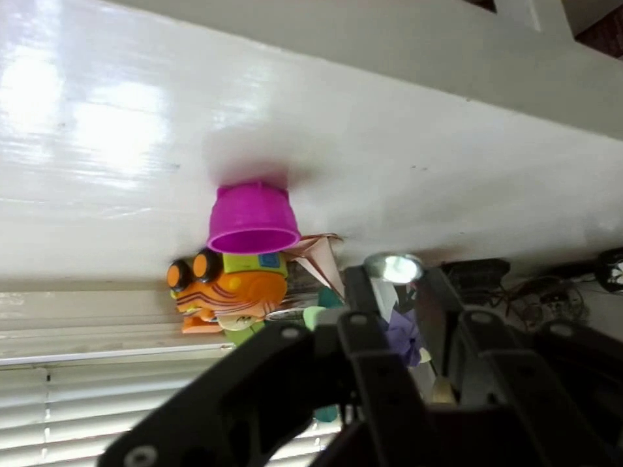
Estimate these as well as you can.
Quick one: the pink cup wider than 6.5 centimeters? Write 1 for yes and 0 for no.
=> 0
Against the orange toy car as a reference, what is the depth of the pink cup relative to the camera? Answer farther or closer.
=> closer
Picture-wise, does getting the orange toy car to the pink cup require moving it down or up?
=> up
